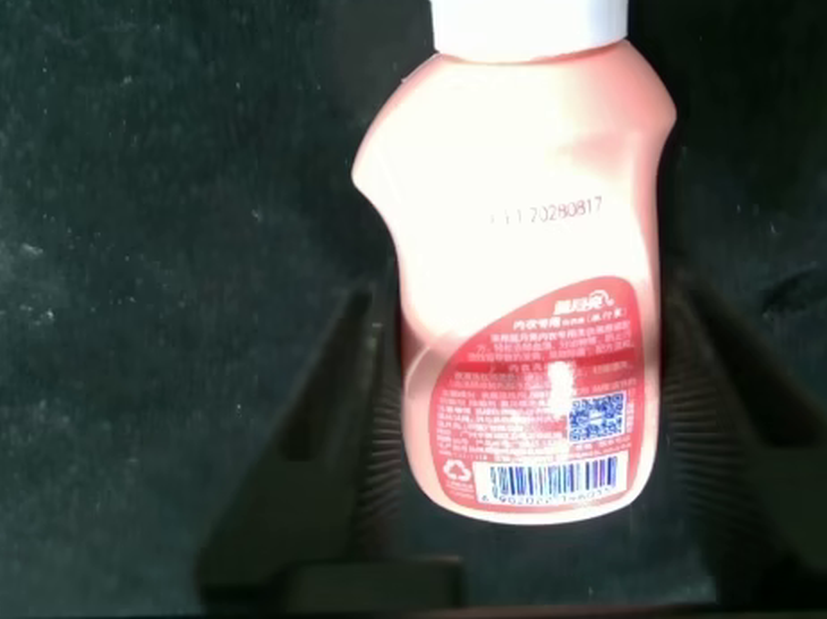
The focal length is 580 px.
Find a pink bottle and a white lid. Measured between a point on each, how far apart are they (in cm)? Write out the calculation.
Pink bottle: at (512, 147), depth ≈ 8.3 cm
White lid: at (509, 18), depth ≈ 8.0 cm
Offset across the image ≈ 1.7 cm
Depth offset = 8.3 - 8.0 = 0.3 cm
Total distance = √(offset across the image² + depth offset²) = √(1.7² + 0.3²) = 1.7 cm
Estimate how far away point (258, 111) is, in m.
0.097
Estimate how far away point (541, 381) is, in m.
0.096
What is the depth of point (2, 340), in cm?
11.8
